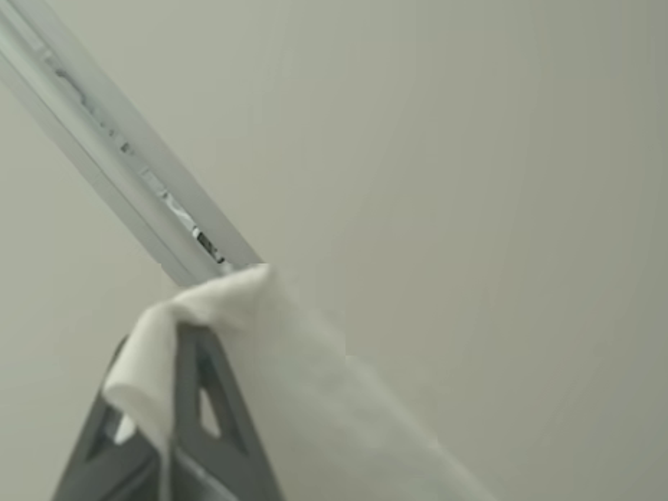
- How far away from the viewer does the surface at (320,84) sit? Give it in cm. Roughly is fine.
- 52cm
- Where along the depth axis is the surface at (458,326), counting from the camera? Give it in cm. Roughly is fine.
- 57cm
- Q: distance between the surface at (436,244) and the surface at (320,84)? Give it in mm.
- 143mm
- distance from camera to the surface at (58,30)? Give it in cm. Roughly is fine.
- 54cm
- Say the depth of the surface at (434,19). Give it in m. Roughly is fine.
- 0.49m
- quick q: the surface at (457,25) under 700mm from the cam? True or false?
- True
